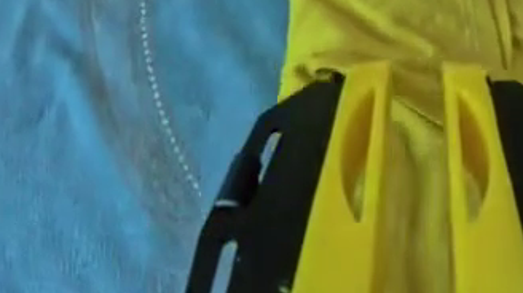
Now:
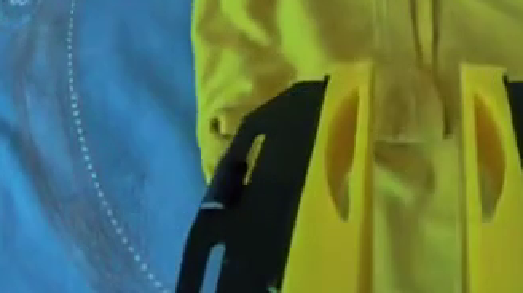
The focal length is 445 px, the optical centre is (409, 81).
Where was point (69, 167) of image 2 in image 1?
[133, 94]
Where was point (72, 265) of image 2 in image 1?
[125, 189]
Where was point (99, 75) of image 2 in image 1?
[173, 12]
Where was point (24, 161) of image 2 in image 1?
[85, 82]
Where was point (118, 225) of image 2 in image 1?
[179, 154]
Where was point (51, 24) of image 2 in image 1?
out of view
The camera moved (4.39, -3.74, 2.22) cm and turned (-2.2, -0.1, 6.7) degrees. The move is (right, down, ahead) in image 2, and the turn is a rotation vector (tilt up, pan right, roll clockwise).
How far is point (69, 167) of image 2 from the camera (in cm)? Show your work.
In image 1: (133, 94)
Lens distortion: too large to triangulate
Depth ≈ 24.0 cm
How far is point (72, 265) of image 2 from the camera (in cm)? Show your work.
In image 1: (125, 189)
Lens distortion: too large to triangulate
Depth ≈ 21.5 cm
